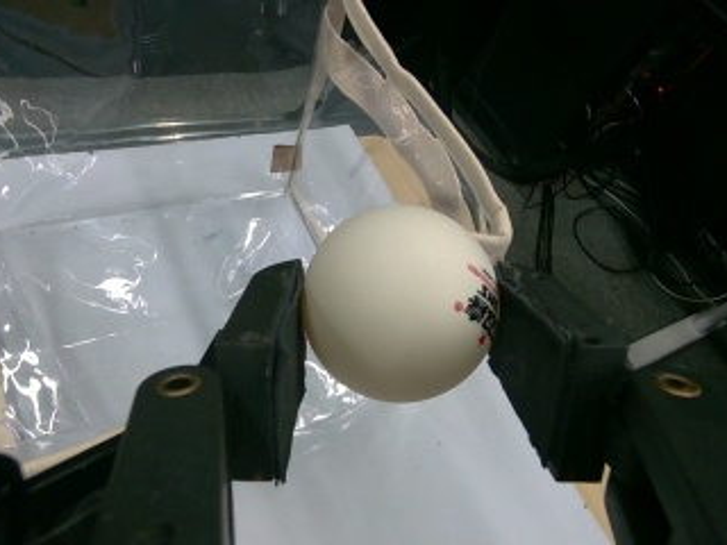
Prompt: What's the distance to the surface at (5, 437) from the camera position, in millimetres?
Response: 262 millimetres.

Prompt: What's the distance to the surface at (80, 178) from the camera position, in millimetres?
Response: 373 millimetres.

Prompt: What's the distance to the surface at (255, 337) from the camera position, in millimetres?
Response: 71 millimetres.

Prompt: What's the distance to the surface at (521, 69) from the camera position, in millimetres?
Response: 1423 millimetres.

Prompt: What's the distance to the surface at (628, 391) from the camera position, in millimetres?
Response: 68 millimetres.

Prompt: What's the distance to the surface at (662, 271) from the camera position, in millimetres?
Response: 1588 millimetres.

